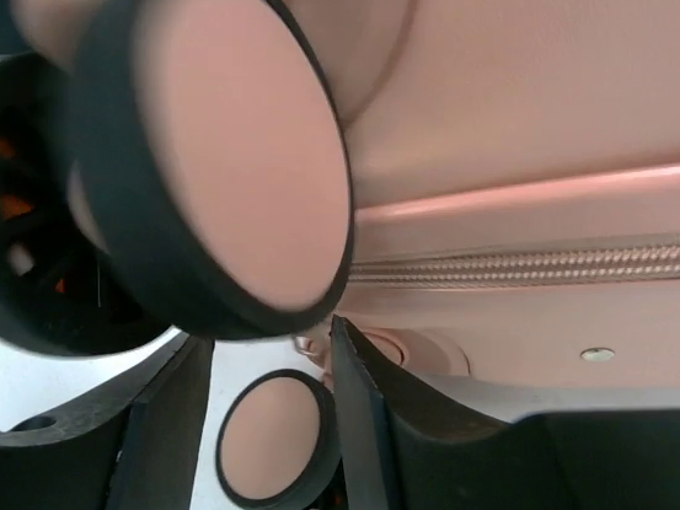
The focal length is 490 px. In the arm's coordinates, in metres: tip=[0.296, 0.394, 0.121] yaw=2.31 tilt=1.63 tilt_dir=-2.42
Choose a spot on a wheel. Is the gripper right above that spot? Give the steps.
Wheel: at (277, 450)
Spot straight below the gripper: (312, 394)
Offset right in the picture ≈ -0.015 m
Offset up in the picture ≈ -0.018 m
Picture right, in the arm's axes = (cos(yaw), sin(yaw)) = (cos(2.31), sin(2.31)) = (-0.674, 0.739)
Picture up, in the arm's axes = (-sin(yaw), cos(yaw)) = (-0.739, -0.674)
Move = offset right × picture right + offset up × picture up = -0.015 × (-0.674, 0.739) + (-0.018) × (-0.739, -0.674) = (0.023, 0.001) m
New position = tip + move = (0.296, 0.394) + (0.023, 0.001) = (0.319, 0.395) m
Distance to move = √(0.023² + 0.001²) = 0.023 m
Lined up (within 0.02 m)? 0.023 ≥ 0.02, so no
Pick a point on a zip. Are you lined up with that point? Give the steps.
Zip: at (619, 266)
Spot straight below the gripper: (312, 394)
Offset right in the picture ≈ 0.083 m
Offset up in the picture ≈ -0.025 m (measured in the arm's xy plane; from this camera angle, the point appears above the landing spot)
Picture right, in the arm's axes = (cos(yaw), sin(yaw)) = (cos(2.31), sin(2.31)) = (-0.674, 0.739)
Picture up, in the arm's axes = (-sin(yaw), cos(yaw)) = (-0.739, -0.674)
Move = offset right × picture right + offset up × picture up = 0.083 × (-0.674, 0.739) + (-0.025) × (-0.739, -0.674) = (-0.037, 0.078) m
New position = tip + move = (0.296, 0.394) + (-0.037, 0.078) = (0.259, 0.472) m
Distance to move = √((-0.037)² + 0.078²) = 0.086 m
Lined up (within 0.02 m)? 0.086 ≥ 0.02, so no
